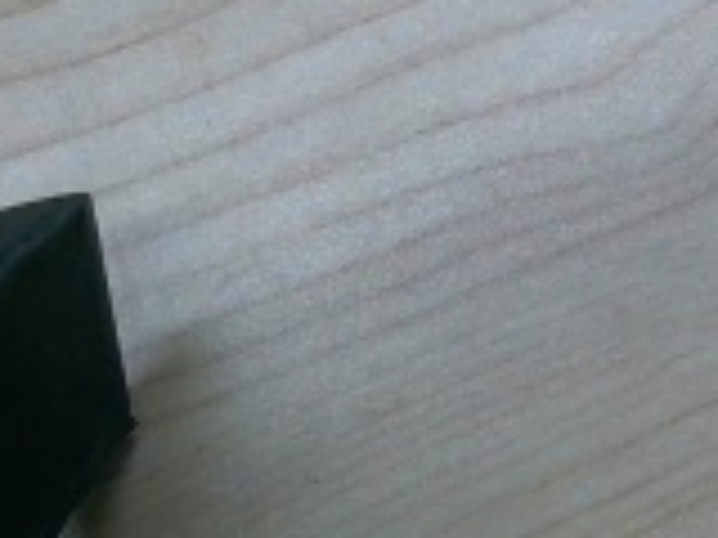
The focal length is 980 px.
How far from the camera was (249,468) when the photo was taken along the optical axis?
9.8 centimetres

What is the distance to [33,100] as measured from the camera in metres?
0.116

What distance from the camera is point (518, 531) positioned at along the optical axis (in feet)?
0.301

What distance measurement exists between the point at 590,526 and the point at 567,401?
0.012 metres

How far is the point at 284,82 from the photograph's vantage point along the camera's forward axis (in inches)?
4.44

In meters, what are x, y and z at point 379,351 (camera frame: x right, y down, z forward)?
(0.002, 0.008, 0.100)

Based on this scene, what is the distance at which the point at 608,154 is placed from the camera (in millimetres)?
104

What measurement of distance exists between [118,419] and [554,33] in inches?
2.45

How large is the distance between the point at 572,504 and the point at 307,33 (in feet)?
0.199

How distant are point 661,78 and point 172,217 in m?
0.056

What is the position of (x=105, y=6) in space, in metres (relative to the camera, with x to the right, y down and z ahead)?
(-0.028, -0.030, 0.120)

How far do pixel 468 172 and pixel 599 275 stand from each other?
0.72 inches

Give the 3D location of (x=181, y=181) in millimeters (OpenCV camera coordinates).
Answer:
(-18, -9, 110)

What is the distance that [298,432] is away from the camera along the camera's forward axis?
0.099 meters

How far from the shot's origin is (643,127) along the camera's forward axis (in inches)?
4.10

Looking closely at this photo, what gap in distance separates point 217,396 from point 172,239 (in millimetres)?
18

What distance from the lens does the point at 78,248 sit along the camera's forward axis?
0.083 m

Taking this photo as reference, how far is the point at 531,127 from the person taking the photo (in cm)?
10.6
